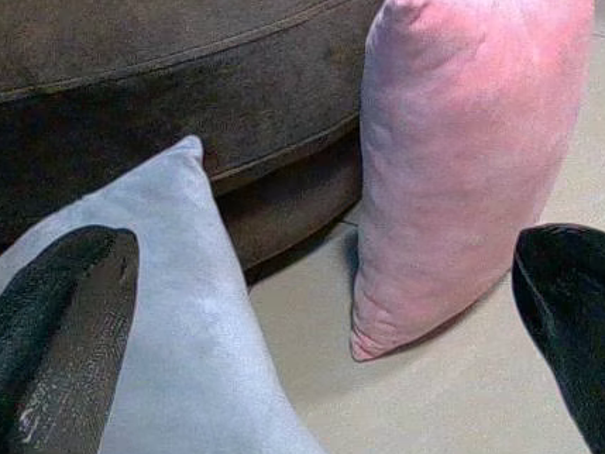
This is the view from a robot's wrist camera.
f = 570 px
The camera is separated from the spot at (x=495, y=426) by 58.5 cm.
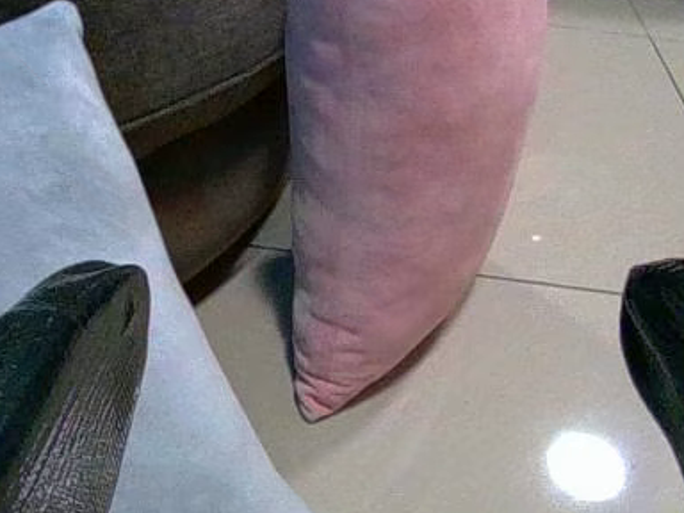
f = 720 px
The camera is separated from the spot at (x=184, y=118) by 43.7 cm.
